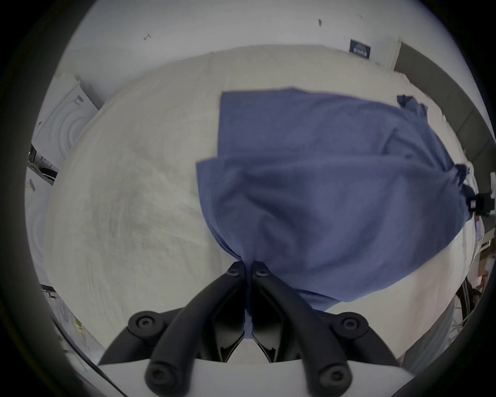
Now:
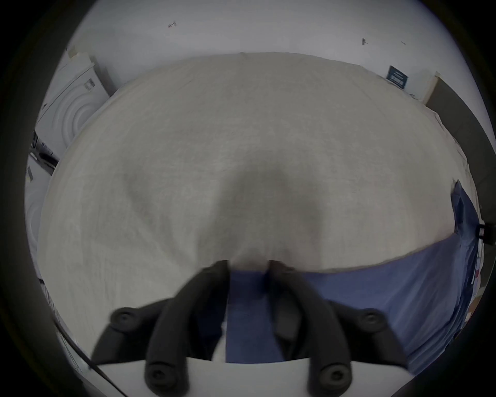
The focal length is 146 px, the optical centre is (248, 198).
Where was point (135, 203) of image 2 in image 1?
[140, 154]
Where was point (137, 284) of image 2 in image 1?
[138, 201]
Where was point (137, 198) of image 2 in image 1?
[142, 151]
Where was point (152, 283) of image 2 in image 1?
[149, 194]
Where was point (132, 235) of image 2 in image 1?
[138, 171]
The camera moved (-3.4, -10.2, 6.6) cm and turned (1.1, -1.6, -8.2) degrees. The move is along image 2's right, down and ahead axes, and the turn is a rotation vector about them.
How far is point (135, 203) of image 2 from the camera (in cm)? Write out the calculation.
Same point in image 1: (140, 154)
Lens distortion: too large to triangulate
Estimated depth ≈ 13.8 cm
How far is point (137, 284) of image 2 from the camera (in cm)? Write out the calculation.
Same point in image 1: (138, 201)
Lens distortion: too large to triangulate
Estimated depth ≈ 10.3 cm
